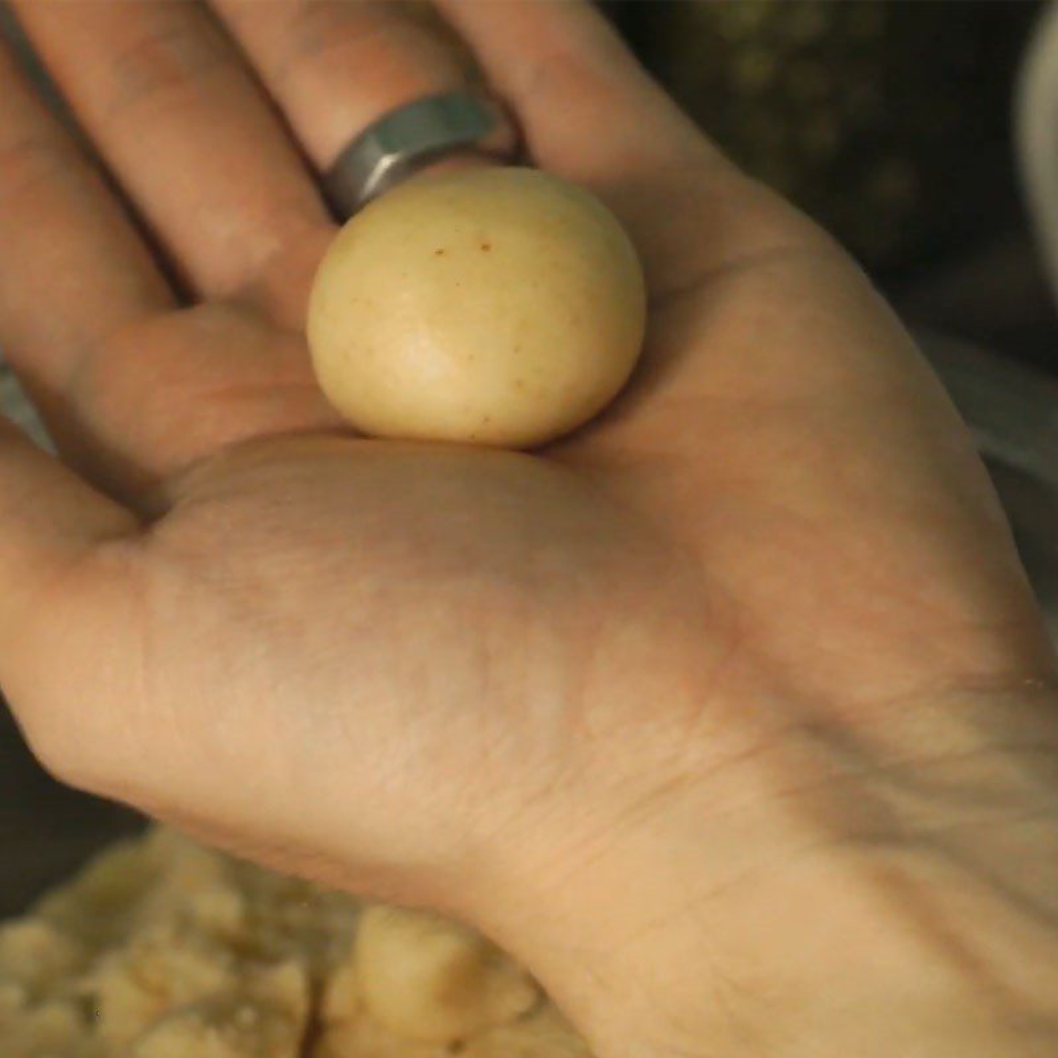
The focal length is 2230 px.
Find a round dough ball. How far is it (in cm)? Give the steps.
Pixel: (478, 308)
Edge pixels: (308, 335), (642, 284)
Size in pixels = √((642 − 308)² + (335 − 284)²) = 338 px
Physical size ≈ 3.3 cm
Depth = focal length × physical size ÷ size in pixels = 2230 × 3.3 ÷ 338 = 21.8 cm
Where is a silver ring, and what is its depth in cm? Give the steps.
Pixel: (415, 146)
Edge pixels: (323, 184), (501, 110)
Size in pixels = √((501 − 323)² + (184 − 110)²) = 193 px
Physical size ≈ 2.2 cm
Depth = focal length × physical size ÷ size in pixels = 2230 × 2.2 ÷ 193 = 25.4 cm
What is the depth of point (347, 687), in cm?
20.3
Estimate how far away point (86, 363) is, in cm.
23.4
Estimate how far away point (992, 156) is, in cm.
34.6
